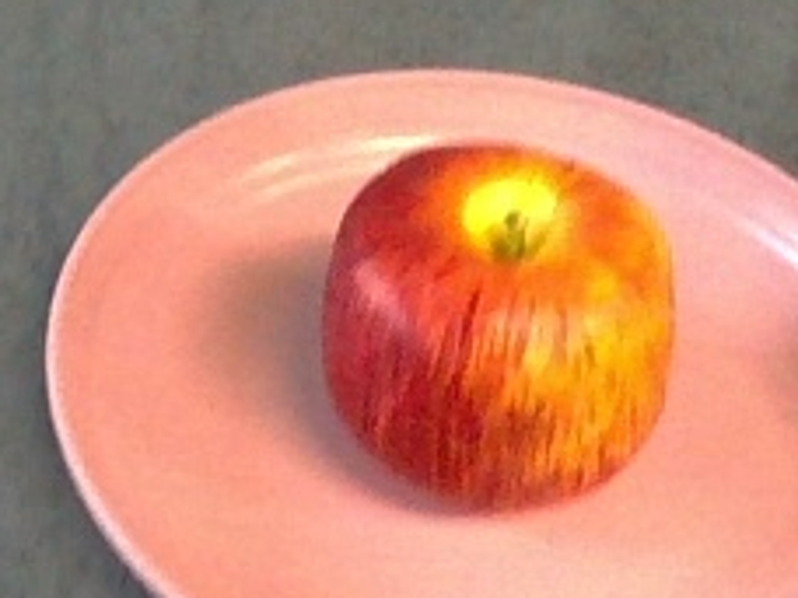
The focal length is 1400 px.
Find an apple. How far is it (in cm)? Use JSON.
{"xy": [502, 285], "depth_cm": 25.7}
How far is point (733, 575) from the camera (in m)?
0.287
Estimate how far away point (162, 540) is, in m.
0.278
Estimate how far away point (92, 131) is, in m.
0.408
